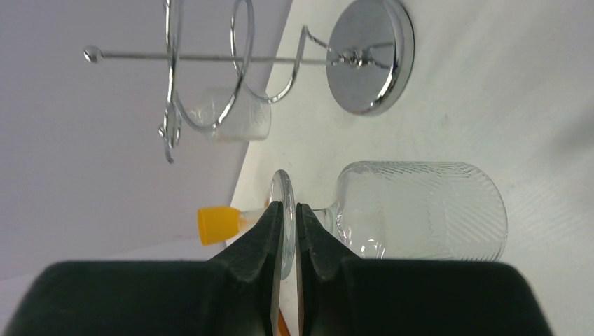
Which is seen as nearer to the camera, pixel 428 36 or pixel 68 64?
pixel 428 36

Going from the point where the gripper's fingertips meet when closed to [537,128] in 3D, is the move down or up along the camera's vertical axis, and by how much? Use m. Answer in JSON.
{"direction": "up", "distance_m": 0.049}

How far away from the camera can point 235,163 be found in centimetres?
88.3

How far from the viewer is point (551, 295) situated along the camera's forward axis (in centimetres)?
23.9

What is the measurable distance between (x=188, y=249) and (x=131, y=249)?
185mm

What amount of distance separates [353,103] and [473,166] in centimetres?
17.4

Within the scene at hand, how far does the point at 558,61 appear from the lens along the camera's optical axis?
0.22 meters

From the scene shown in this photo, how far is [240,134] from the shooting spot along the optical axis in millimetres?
372

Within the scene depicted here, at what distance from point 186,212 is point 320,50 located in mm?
704

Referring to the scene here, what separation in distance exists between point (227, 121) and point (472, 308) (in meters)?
0.34

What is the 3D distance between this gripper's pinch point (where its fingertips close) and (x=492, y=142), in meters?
0.22

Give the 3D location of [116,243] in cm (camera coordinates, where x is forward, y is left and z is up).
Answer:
(95.3, 56.5, -24.2)

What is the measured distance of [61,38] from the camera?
467mm

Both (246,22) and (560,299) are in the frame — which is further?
(246,22)

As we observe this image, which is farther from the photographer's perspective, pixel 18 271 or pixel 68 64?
pixel 18 271

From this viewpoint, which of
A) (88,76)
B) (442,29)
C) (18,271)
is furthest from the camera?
(18,271)

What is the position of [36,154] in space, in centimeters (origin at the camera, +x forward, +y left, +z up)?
(60.0, 51.8, 2.8)

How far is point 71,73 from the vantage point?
1.678ft

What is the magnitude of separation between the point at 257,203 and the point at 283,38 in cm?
41.8

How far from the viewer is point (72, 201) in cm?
74.1

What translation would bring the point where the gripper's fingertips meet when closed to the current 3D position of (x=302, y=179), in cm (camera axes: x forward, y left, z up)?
(43.7, -1.7, -0.6)

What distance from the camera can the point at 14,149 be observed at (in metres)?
0.58

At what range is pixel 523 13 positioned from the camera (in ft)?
0.78

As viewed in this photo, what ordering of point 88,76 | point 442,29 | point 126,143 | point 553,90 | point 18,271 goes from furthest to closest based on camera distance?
point 18,271
point 126,143
point 88,76
point 442,29
point 553,90

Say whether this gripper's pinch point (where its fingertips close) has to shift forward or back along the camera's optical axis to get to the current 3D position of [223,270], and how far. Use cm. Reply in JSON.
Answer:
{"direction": "back", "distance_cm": 10.9}

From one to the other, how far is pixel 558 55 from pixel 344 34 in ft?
0.81

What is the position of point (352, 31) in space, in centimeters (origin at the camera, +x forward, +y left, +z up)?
(39.3, -7.4, 17.7)
